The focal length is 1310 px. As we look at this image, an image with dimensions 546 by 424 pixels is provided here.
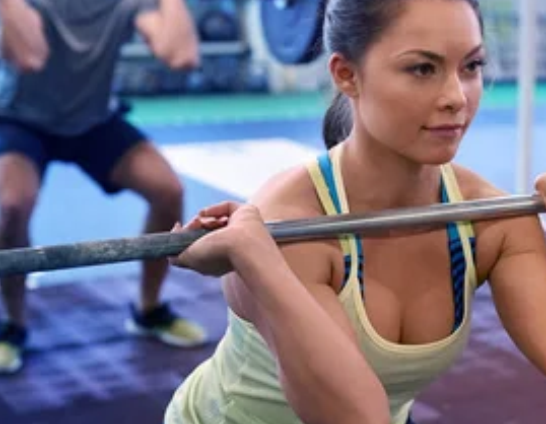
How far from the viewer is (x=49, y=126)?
3357 millimetres

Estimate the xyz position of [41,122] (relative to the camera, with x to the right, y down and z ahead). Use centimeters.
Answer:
(-58, -22, 335)

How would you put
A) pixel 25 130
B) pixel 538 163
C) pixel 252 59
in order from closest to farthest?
pixel 25 130 < pixel 538 163 < pixel 252 59

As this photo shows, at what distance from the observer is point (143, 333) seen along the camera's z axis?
359cm

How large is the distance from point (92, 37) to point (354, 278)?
2242 millimetres

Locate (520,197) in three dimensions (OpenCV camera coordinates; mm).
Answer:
(266, -15, 1391)

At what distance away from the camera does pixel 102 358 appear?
3.40 metres

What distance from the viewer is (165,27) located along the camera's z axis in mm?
3498

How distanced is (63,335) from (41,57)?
0.78m

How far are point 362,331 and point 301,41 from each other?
2.74 metres

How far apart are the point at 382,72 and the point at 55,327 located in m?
2.55

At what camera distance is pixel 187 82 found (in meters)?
8.95

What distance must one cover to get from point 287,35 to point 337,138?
2.53 m

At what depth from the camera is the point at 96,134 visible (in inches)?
135

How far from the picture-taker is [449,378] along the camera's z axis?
317 centimetres

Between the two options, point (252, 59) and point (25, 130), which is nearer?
point (25, 130)

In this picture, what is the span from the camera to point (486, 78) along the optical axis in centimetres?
144

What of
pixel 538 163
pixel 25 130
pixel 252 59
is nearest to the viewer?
pixel 25 130

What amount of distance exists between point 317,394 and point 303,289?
10 cm

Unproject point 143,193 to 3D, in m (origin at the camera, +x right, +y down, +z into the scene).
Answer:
(-0.33, -0.05, 3.41)

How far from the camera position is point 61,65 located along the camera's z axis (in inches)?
132

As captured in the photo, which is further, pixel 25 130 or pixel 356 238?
pixel 25 130

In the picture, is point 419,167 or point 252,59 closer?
point 419,167
